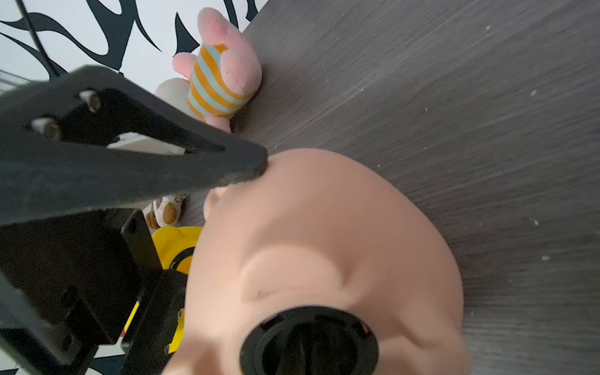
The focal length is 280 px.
Find the depth of the surface at (395, 115).
[A] 188 millimeters
[B] 134 millimeters
A
Give me the depth of the surface at (325, 231).
[A] 82 millimeters
[B] 149 millimeters
A
Could you figure out which of the surface at (502, 320) and the surface at (56, 153) is farther away?
[A] the surface at (56, 153)
[B] the surface at (502, 320)
B
Which lies at the greater depth: the surface at (305, 337) or the surface at (548, 253)?
[A] the surface at (548, 253)
[B] the surface at (305, 337)
A
Along the viewing direction, how far away is the surface at (144, 240)?
[A] 73 millimeters
[B] 167 millimeters
[C] 110 millimeters
B
